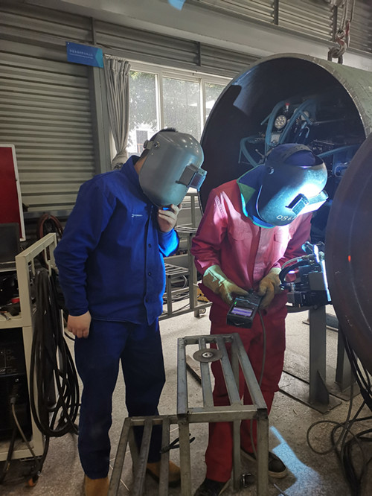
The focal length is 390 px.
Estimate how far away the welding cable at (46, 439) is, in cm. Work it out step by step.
Endpoints: (13, 402), (31, 487)
Physical size ≈ 40.7 cm
Size in pixels = √((31 − 13)² + (487 − 402)²) = 87 px
Distance from the camera = focal length × physical size / size in pixels = 390 × 40.7 / 87 = 182.4 cm
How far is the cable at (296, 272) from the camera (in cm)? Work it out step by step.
Endpoints: (279, 277), (316, 264)
Physical size ≈ 15.5 cm
Size in pixels = √((316 − 279)² + (277 − 264)²) = 39 px
Distance from the camera = focal length × physical size / size in pixels = 390 × 15.5 / 39 = 155.0 cm
